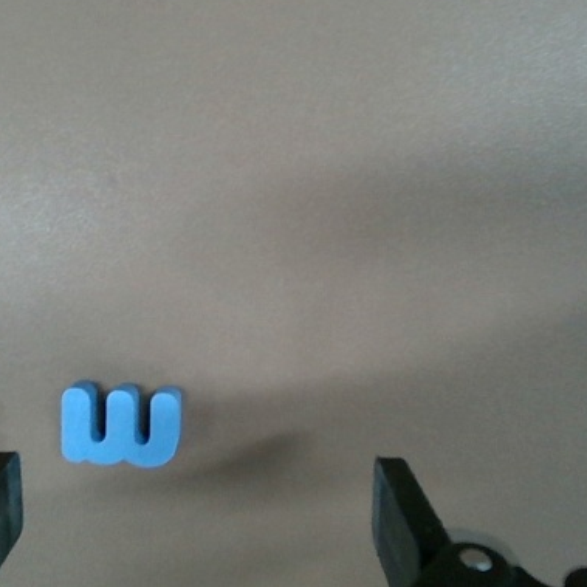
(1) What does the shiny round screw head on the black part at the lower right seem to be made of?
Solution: Silvery metal
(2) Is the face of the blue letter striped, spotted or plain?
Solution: Plain
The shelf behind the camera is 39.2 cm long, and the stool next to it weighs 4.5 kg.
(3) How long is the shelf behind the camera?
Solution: 39.2 cm
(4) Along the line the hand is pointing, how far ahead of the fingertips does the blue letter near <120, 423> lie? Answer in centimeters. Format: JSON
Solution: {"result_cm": 2.2}
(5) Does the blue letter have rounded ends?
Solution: Yes
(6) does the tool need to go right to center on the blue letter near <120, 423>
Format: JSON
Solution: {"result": false}
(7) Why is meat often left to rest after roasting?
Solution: Resting lets the juices settle back through the meat so it stays moist when cut.
